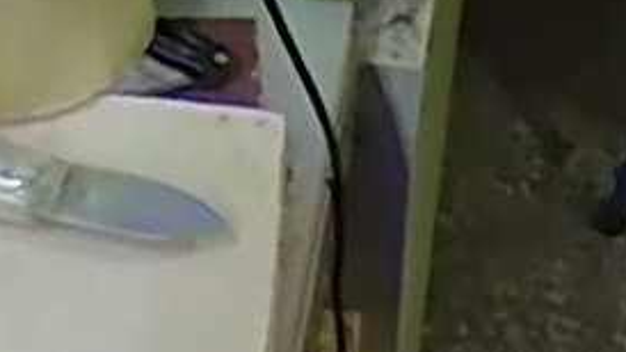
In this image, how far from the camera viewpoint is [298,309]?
41.9 centimetres

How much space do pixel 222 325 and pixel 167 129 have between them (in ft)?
0.244

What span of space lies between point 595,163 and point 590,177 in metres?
0.021

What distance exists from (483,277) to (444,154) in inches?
4.89

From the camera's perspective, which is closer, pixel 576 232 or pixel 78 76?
pixel 78 76

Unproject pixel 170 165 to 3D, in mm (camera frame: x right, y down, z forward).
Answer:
(-44, -3, 425)

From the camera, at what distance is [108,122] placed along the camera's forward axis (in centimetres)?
43.5

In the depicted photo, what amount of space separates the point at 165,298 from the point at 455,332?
0.882 meters

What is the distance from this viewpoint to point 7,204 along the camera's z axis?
0.403 meters

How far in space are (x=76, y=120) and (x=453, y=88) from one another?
0.977 metres

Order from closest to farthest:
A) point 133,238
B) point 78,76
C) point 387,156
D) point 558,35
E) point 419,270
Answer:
point 133,238, point 78,76, point 387,156, point 419,270, point 558,35

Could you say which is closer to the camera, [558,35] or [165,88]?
[165,88]

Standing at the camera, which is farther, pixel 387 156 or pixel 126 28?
pixel 387 156

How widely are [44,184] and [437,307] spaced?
899 millimetres

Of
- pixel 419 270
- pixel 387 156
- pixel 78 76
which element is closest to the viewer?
pixel 78 76

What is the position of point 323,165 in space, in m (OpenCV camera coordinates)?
(0.003, -0.003, 0.455)

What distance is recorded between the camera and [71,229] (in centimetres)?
40.3

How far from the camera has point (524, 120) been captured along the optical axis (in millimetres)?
1449

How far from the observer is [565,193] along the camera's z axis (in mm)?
1352

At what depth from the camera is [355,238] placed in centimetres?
62.6

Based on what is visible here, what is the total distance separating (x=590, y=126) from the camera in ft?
4.731

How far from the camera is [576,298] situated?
1280 millimetres

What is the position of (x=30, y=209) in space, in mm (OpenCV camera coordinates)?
(-81, 10, 400)
